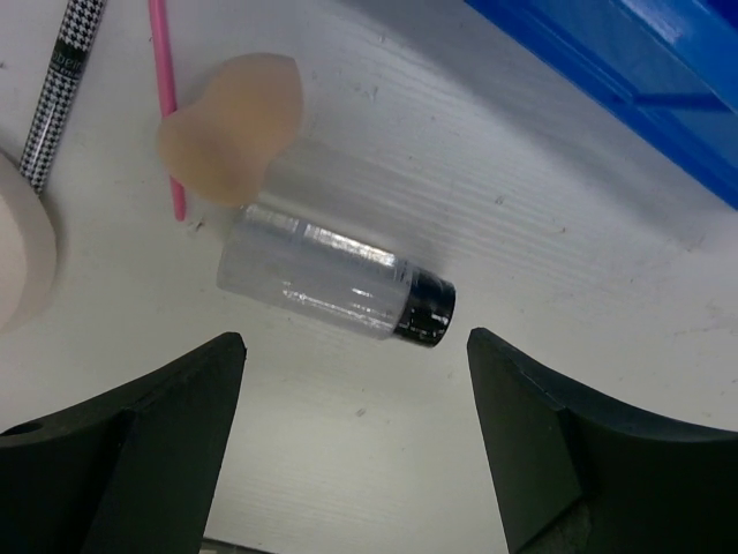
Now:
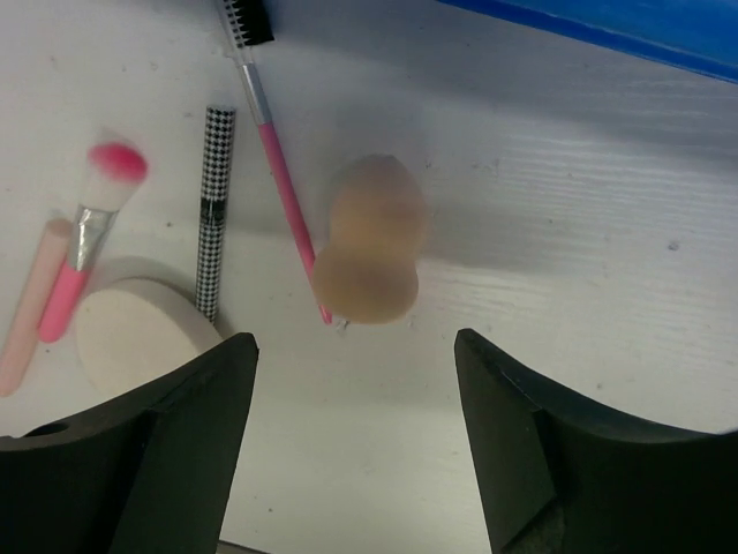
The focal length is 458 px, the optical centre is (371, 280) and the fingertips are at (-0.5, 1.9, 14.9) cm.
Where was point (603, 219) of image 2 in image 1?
[452, 166]
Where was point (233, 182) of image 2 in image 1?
[102, 36]
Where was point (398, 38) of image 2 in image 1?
out of view
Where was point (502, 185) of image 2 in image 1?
[376, 113]
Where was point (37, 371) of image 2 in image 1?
out of view
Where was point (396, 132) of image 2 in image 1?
[299, 36]
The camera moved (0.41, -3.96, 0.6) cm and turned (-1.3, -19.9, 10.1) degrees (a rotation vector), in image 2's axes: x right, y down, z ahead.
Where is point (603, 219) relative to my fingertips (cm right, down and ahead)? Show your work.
Same point in image 1: (452, 166)
Lens distortion: small
Without the rotation = (452, 166) rotated by (1.3, 19.9, -10.1) degrees = (608, 110)
Shift in y = 110 - 219 = -109 px
Pixels from centre = 110 - 280 = -170 px
Depth = (focal length * move down - pixels from centre * move ahead) / shift = (458 * (-3.96) - (-170) * 0.6) / (-109) = (-1813.68 - (-102)) / (-109) = -1711.68 / (-109) = 15.7 cm
Right of the camera = (x - centre x) * depth / focal length = (603 - 371) * 15.7 / 458 = 8.0 cm
Down from the camera = (y - centre y) * depth / focal length = (219 - 280) * 15.7 / 458 = -2.1 cm
From the fingertips = (right, down, depth) - fingertips = (8.0, -2.1, 15.7) - (-0.5, 1.9, 14.9) = (8.5, -4.0, 0.8) cm
Between the fingers? no
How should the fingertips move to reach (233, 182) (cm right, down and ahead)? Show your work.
Same point in image 1: (102, 36)
Lens distortion: small
Without the rotation = (102, 36) rotated by (1.3, 19.9, -10.1) degrees = (251, 89)
Shift in y = 89 - 182 = -93 px
Pixels from centre = 89 - 280 = -191 px
Depth = (focal length * move down - pixels from centre * move ahead) / shift = (458 * (-3.96) - (-191) * 0.6) / (-93) = (-1813.68 - (-114.6)) / (-93) = -1699.08 / (-93) = 18.3 cm
Right of the camera = (x - centre x) * depth / focal length = (233 - 371) * 18.3 / 458 = -5.5 cm
Down from the camera = (y - centre y) * depth / focal length = (182 - 280) * 18.3 / 458 = -3.9 cm
From the fingertips = (right, down, depth) - fingertips = (-5.5, -3.9, 18.3) - (-0.5, 1.9, 14.9) = (-5.0, -5.8, 3.4) cm
Between the fingers? no
